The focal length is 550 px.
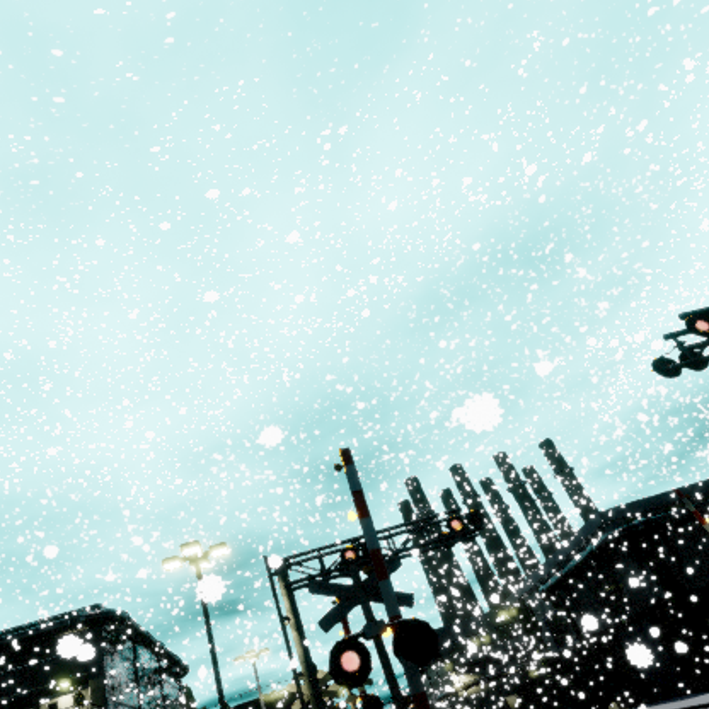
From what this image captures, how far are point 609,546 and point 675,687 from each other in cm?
960

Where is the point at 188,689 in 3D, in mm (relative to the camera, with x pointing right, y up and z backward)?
(-22606, -45943, -67272)

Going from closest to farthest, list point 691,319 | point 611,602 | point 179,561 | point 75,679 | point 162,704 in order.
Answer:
point 691,319
point 179,561
point 75,679
point 611,602
point 162,704

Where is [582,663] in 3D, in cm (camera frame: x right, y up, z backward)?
(1253, -1771, -3077)

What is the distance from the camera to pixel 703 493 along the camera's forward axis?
37.8m

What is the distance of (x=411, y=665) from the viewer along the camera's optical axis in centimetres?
912

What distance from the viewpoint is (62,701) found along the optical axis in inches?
1146

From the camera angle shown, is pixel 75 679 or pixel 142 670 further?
pixel 142 670

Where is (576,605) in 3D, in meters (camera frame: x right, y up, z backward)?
(16.66, -19.73, -42.35)

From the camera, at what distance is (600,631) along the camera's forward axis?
4054 cm

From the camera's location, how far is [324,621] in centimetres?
957

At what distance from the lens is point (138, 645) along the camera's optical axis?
120ft

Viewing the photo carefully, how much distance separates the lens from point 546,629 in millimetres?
48298

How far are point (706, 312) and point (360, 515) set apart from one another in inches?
383

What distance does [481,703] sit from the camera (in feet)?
246

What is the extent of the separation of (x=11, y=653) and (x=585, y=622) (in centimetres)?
3871

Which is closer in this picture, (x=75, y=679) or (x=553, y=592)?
(x=75, y=679)

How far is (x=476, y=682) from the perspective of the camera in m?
75.5

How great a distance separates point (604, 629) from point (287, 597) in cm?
3162

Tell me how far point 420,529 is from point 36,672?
27.4 m

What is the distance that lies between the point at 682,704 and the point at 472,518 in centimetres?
1864

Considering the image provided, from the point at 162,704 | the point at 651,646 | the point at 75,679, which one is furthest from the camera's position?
the point at 162,704
